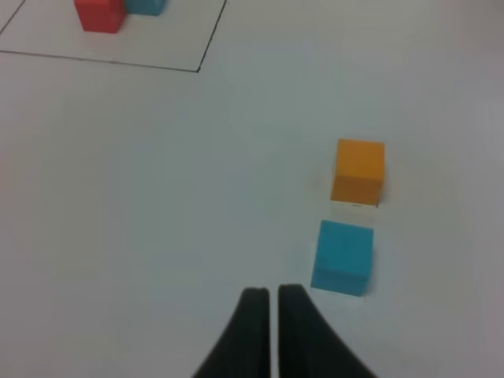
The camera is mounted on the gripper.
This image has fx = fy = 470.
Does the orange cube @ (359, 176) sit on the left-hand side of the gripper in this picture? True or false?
false

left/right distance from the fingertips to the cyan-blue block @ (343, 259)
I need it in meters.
right: 0.065 meters

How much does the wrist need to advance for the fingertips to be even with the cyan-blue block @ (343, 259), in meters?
0.206 meters

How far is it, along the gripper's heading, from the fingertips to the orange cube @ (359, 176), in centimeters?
26.8 centimeters

